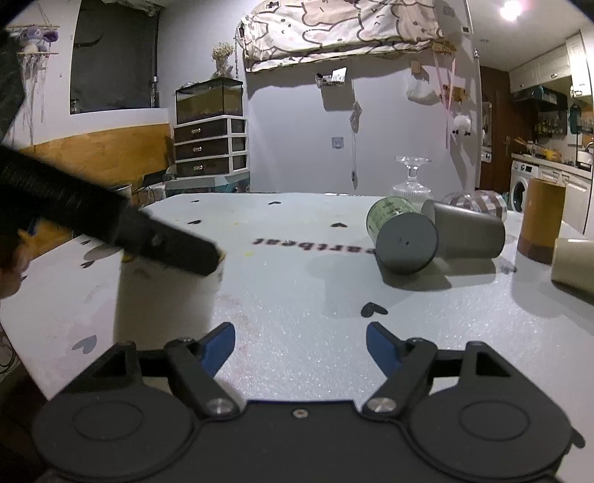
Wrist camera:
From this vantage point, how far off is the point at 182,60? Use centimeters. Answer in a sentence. I'd say 116.5 centimeters.
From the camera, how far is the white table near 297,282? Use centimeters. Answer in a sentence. That's 28.4 centimeters.
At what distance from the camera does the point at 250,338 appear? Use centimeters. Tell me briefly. 20.6 centimeters, roughly.
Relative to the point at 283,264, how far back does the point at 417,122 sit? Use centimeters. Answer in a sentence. I'd say 67.7 centimeters.
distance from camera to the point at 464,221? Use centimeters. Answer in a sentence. It's 28.5 centimeters away.
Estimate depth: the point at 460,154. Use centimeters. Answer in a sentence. That's 99.3 centimeters.
